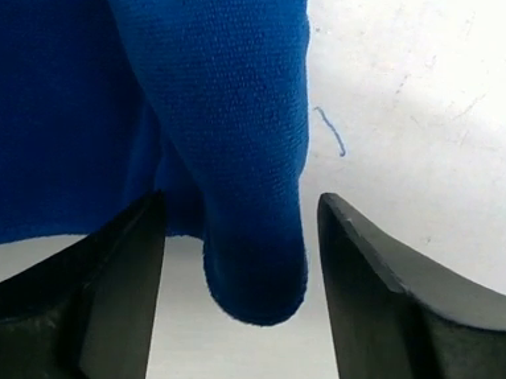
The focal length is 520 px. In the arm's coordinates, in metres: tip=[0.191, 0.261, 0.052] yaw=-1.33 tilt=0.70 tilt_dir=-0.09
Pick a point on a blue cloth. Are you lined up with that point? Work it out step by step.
Blue cloth: pixel (60, 27)
Where the gripper would land if lowered vertically: (240, 206)
Offset right in the image ≈ -0.048 m
Offset up in the image ≈ 0.051 m
Image right, in the arm's axes = (cos(yaw), sin(yaw)) = (cos(-1.33), sin(-1.33)) = (0.238, -0.971)
Image up, in the arm's axes = (-sin(yaw), cos(yaw)) = (0.971, 0.238)
Move = offset right * image right + offset up * image up = -0.048 * (0.238, -0.971) + 0.051 * (0.971, 0.238) = (0.038, 0.059) m
Goal = tip + move = (0.191, 0.261) + (0.038, 0.059) = (0.229, 0.320) m
Length of the move = sqrt(0.038^2 + 0.059^2) = 0.070 m
Lined up (within 0.02 m)? 0.070 >= 0.02, so no
